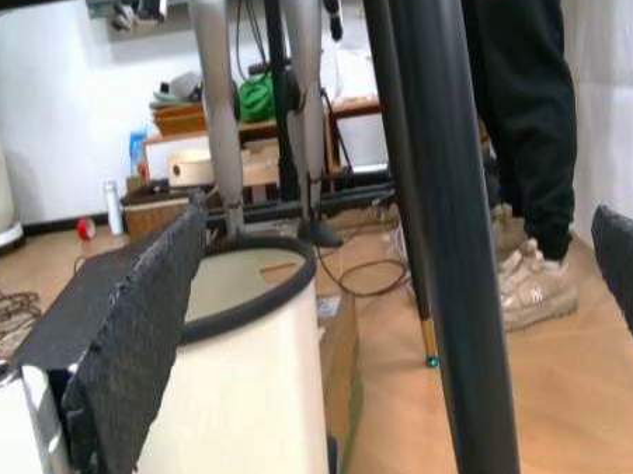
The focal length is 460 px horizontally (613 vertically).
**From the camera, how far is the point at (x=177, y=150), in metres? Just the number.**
2.388

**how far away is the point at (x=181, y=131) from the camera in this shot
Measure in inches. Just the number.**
94.2

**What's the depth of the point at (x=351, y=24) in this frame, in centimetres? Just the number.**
240.2

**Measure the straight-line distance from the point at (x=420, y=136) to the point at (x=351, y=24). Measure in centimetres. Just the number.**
226.6

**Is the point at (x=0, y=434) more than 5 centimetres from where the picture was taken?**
Yes.

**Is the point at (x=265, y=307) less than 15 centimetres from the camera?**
No.

